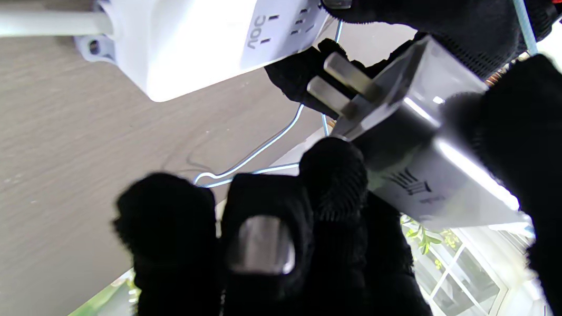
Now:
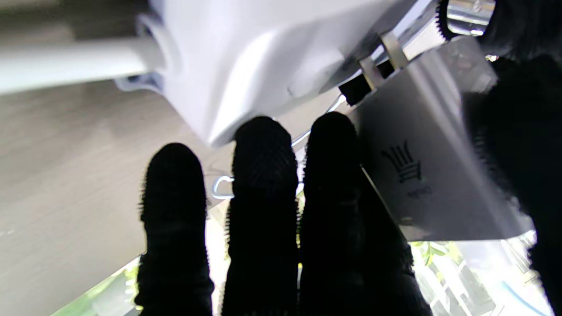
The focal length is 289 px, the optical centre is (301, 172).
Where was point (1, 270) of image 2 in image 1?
[10, 234]
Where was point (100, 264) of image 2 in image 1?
[100, 261]
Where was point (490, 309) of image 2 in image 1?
[494, 294]
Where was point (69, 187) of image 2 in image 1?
[62, 146]
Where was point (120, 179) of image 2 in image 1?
[105, 147]
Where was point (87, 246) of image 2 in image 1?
[84, 229]
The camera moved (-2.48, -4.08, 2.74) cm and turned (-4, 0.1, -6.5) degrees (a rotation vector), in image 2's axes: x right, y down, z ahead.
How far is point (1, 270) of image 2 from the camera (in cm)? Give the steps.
Same point in image 1: (10, 234)
Lens distortion: too large to triangulate
Estimated depth ~ 13.3 cm
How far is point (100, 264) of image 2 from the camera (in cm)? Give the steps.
Same point in image 1: (100, 261)
Lens distortion: small
Corrected for the turn = (100, 261) rotated by (4, -0.1, 6.5) degrees = (95, 217)
Shift in y = 217 - 264 = -47 px
Pixels from centre = 217 - 172 = 45 px
Depth = (focal length * move down - pixels from centre * move ahead) / shift = (289 * (-4.08) - 45 * 2.74) / (-47) = (-1179.12 - 123.3) / (-47) = -1302.42 / (-47) = 27.7 cm
